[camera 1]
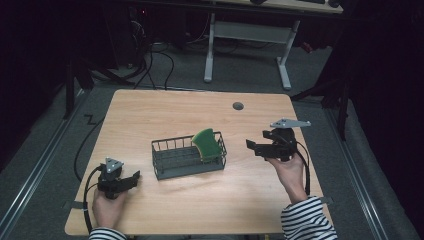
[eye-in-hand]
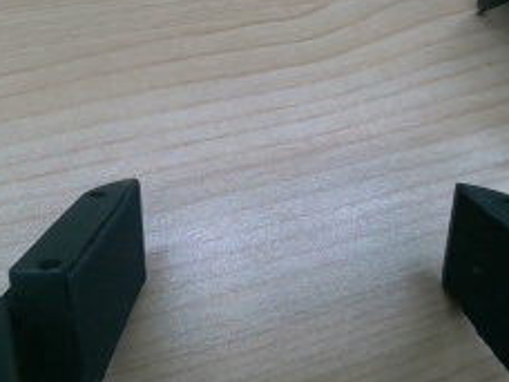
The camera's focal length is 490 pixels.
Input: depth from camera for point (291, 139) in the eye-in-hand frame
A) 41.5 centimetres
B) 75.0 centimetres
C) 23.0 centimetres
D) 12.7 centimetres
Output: D
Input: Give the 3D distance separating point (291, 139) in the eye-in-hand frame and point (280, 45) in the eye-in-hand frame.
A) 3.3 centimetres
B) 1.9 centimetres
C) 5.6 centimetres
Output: A
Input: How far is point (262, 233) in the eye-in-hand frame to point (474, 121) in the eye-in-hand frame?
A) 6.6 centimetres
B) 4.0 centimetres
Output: A
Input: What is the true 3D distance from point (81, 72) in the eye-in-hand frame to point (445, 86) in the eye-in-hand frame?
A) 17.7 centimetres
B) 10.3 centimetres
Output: B
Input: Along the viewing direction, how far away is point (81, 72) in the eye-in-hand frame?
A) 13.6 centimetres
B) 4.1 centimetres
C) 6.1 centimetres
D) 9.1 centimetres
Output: A
